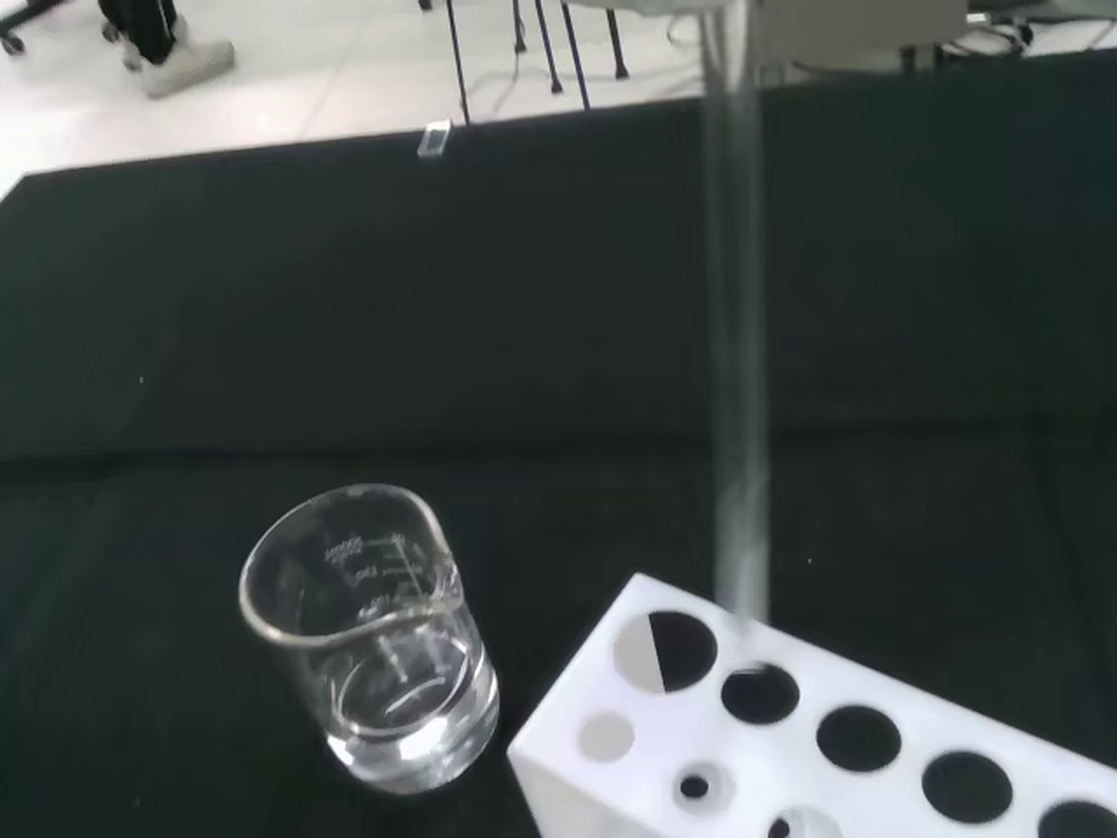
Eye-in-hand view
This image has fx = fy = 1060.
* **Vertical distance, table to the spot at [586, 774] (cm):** 9
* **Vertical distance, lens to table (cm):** 35
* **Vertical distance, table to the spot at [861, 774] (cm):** 9
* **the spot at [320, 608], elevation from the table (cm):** 6
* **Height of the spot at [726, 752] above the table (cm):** 9
